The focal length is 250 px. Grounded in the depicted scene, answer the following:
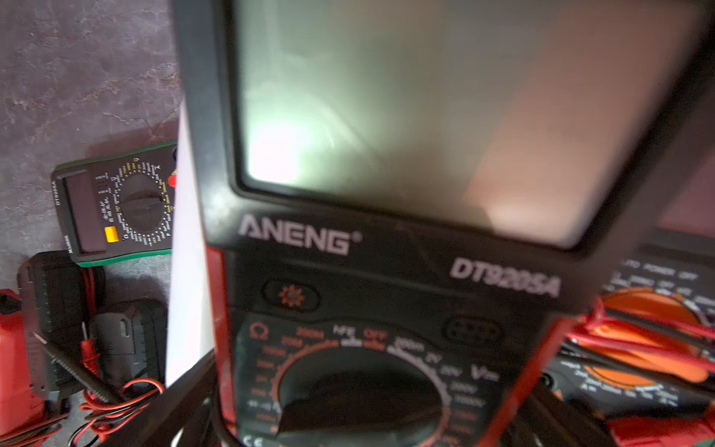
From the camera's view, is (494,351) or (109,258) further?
(109,258)

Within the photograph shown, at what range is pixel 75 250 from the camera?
22.1 cm

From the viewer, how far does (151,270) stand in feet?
0.780

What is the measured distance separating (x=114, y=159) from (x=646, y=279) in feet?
1.082

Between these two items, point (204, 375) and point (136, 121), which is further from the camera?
point (136, 121)

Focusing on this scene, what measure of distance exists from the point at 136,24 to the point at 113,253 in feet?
0.590

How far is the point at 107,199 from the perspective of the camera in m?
0.204

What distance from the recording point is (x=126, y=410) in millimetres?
202

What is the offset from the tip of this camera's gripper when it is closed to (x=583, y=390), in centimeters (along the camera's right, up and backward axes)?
(10.8, -2.4, -2.2)

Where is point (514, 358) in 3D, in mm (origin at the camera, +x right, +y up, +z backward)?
(39, -31, -60)

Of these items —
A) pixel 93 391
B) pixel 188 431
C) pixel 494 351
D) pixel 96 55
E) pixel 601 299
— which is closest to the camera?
pixel 494 351

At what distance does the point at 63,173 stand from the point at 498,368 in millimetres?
330

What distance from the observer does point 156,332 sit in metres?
0.222

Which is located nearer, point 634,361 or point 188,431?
point 188,431

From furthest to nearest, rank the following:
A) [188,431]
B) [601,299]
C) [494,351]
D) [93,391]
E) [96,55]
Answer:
1. [96,55]
2. [93,391]
3. [601,299]
4. [188,431]
5. [494,351]

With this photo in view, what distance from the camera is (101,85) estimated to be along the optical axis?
226 millimetres

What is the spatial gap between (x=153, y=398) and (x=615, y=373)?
0.309 meters

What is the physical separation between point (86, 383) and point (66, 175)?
0.530 feet

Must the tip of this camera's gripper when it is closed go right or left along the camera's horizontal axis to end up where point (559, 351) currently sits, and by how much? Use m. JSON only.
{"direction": "right", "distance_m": 0.095}

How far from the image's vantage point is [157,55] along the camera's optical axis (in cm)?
20.7

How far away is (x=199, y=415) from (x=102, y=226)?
0.701 feet

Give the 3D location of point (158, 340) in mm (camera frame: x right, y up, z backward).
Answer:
(-173, -101, -223)

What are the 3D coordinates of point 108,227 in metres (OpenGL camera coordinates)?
(-0.199, -0.007, -0.204)

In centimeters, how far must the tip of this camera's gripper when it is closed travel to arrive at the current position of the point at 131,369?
22.8

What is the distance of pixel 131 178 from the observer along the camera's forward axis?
195 millimetres

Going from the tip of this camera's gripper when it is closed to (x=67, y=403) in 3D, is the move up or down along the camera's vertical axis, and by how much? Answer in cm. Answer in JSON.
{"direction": "down", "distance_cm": 15.5}

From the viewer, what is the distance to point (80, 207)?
0.216 metres
